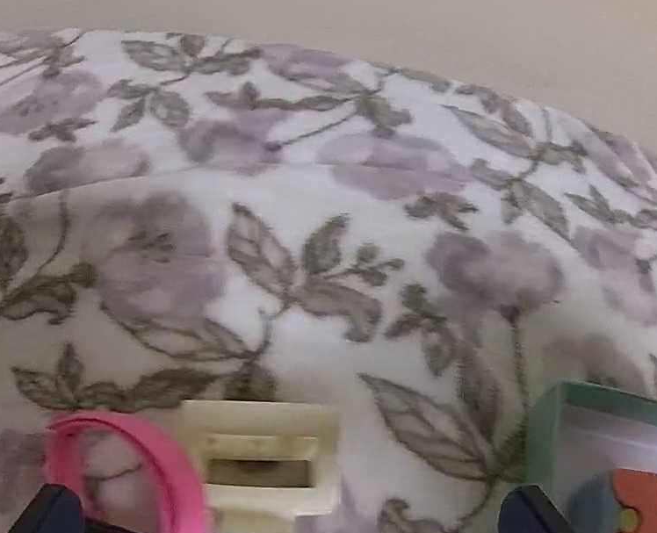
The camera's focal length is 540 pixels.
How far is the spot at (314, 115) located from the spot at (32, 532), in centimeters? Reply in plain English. The spot at (314, 115) and the spot at (32, 532) are 26.2 centimeters apart.
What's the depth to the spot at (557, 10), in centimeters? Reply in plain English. The photo places the spot at (557, 10) at a depth of 30.9 centimeters.
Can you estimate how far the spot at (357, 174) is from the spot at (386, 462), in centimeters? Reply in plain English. In the real scene, the spot at (386, 462) and the spot at (357, 174) are separated by 14.5 centimeters, point to point.
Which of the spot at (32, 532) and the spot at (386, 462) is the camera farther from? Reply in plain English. Given the spot at (32, 532) and the spot at (386, 462), the farther one from the lens is the spot at (386, 462).
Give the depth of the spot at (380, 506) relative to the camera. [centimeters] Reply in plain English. The camera is separated from the spot at (380, 506) by 17.9 centimeters.
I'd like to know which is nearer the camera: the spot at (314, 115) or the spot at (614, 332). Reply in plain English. Looking at the spot at (314, 115) and the spot at (614, 332), what sits nearer the lens is the spot at (614, 332).
